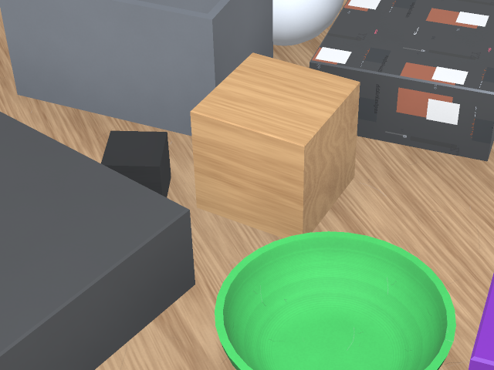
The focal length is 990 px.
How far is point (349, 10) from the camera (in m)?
0.49
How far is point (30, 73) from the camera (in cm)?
49.6
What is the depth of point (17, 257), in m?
0.35
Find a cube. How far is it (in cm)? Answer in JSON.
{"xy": [275, 145], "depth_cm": 38.9}
